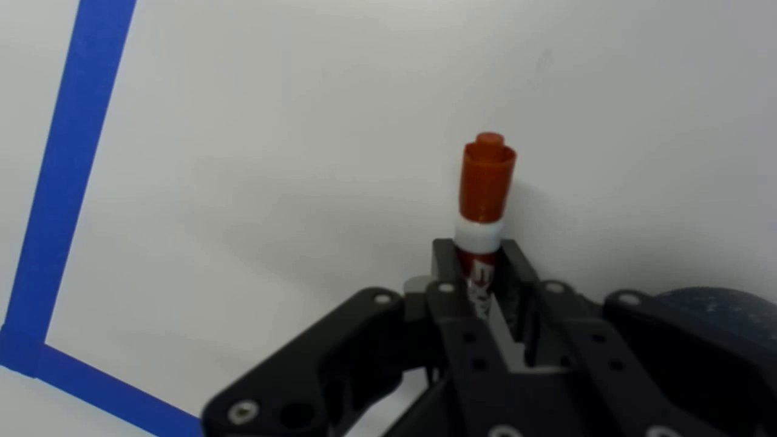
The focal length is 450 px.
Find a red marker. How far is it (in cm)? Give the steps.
Position in the image: (489, 156)
Edge pixels: (458, 220), (502, 227)
Size in pixels = sqrt((502 - 458)^2 + (227 - 220)^2) = 45 px
Actual size ≈ 1.6 cm
Depth = focal length * actual size / size in pixels = 450 * 1.6 / 45 = 16.0 cm
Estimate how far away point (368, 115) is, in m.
0.184
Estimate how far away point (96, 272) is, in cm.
22.3
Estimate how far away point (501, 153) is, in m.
0.147
